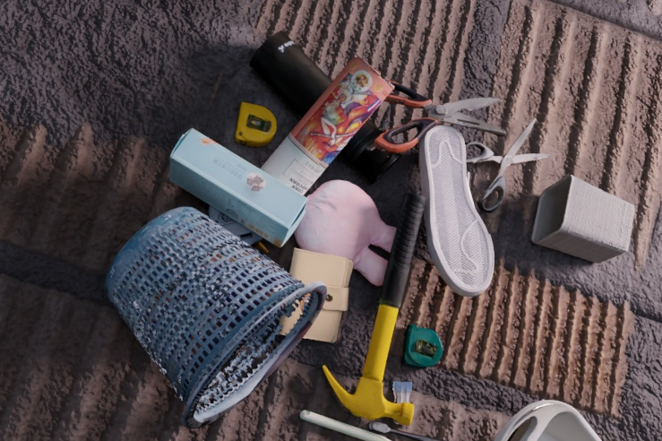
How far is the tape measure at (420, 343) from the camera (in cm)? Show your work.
Opposite edges: (422, 327), (422, 368)
Actual span: about 5.5 cm
Span in the image = 368 - 327 = 41 px
Focal length: about 820 px
Distance from the camera = focal length * actual span / span in the image = 820 * 5.5 / 41 = 110.0 cm
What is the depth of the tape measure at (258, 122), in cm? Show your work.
Opposite edges: (254, 104), (254, 147)
Actual span: about 6.0 cm
Span in the image = 147 - 104 = 43 px
Distance from the camera = focal length * actual span / span in the image = 820 * 6.0 / 43 = 114.4 cm
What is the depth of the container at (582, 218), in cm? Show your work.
Opposite edges: (537, 205), (631, 235)
Actual span: about 14.3 cm
Span in the image = sqrt((631 - 537)^2 + (235 - 205)^2) = 99 px
Distance from the camera = focal length * actual span / span in the image = 820 * 14.3 / 99 = 118.4 cm
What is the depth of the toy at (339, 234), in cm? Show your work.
Opposite edges: (305, 205), (391, 248)
Actual span: about 13.1 cm
Span in the image = sqrt((391 - 305)^2 + (248 - 205)^2) = 96 px
Distance from the camera = focal length * actual span / span in the image = 820 * 13.1 / 96 = 111.9 cm
